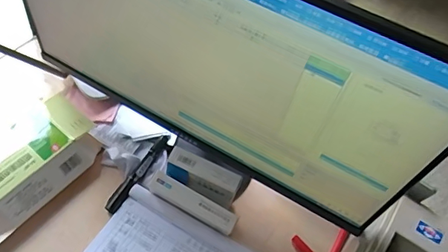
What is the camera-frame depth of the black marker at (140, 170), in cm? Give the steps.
Edge pixels: (168, 137), (107, 211)
Actual size parallel to the image plane ≈ 14.6 cm
Size in the image = √((168 − 107)² + (211 − 137)²) = 96 px
Focal length ≈ 450 px
Depth = focal length × actual size / size in the image = 450 × 14.6 / 96 = 68.4 cm
